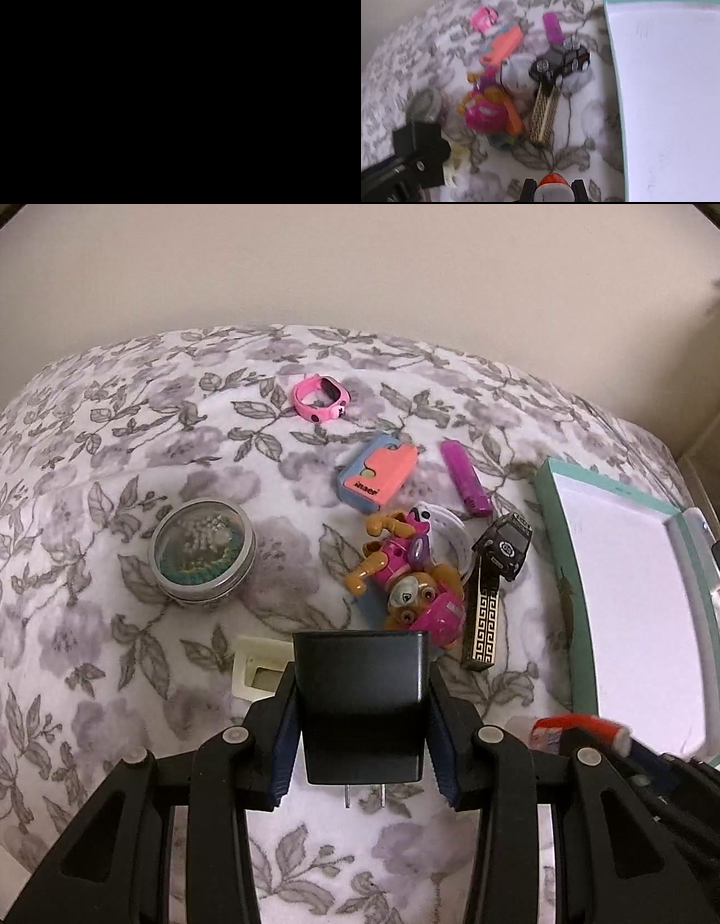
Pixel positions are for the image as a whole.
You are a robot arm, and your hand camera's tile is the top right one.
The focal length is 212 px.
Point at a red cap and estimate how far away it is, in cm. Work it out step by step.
Position in the image: (553, 201)
Edges: (533, 199), (574, 197)
Span in the image = √((574 - 533)² + (199 - 197)²) = 41 px
True span ≈ 2.0 cm
Distance = focal length · true span / span in the image = 212 · 2.0 / 41 = 10.3 cm
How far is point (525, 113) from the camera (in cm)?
22.9
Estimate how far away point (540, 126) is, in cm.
19.4
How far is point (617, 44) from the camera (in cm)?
22.2
